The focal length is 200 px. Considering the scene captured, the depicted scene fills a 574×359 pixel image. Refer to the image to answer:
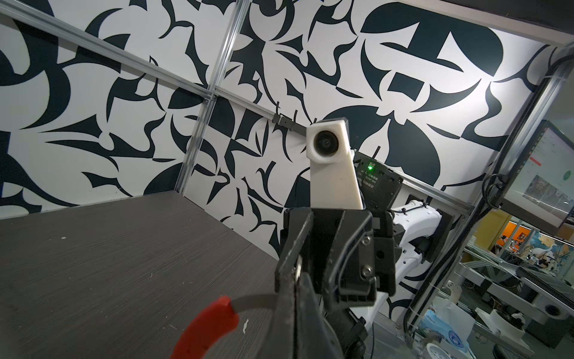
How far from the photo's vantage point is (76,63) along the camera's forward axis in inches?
18.53

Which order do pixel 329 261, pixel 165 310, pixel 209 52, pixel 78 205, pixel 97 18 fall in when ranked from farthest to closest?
pixel 209 52 → pixel 78 205 → pixel 97 18 → pixel 165 310 → pixel 329 261

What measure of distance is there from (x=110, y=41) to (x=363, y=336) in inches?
34.05

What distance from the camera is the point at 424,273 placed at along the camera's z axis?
0.671m

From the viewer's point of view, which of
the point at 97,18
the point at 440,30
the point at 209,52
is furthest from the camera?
the point at 209,52

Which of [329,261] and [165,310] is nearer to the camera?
[329,261]

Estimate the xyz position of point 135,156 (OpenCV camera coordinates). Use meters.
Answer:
(-0.547, -0.048, 0.688)

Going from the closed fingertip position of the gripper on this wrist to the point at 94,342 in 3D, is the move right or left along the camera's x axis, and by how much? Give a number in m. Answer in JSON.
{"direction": "left", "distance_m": 0.324}

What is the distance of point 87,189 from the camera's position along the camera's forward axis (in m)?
0.594

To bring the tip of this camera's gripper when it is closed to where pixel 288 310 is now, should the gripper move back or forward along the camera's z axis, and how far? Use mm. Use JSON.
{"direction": "back", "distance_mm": 24}

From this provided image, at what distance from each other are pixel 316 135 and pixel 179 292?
0.502 m

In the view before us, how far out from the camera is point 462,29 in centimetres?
61.7

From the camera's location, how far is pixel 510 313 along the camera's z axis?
91.2 centimetres

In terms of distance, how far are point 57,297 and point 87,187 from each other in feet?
1.127

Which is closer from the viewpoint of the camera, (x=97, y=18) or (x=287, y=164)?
(x=97, y=18)

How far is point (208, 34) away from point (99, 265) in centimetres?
74.0

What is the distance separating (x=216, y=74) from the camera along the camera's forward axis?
835mm

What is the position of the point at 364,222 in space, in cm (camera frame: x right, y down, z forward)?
(5.1, 3.4, 14.6)

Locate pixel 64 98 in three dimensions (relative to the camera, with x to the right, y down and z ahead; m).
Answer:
(-0.548, -0.163, 0.477)

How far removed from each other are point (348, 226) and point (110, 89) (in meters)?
0.725

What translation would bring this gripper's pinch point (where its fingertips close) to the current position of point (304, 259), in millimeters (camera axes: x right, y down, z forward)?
(9, 15, 66)

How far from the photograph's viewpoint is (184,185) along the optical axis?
0.913m

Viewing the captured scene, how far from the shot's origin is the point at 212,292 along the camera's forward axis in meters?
0.502

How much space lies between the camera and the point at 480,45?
1.991 feet

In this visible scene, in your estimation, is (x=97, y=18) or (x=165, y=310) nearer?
(x=165, y=310)

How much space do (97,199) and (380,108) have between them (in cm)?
96.2

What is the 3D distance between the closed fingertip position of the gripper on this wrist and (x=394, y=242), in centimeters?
10.4
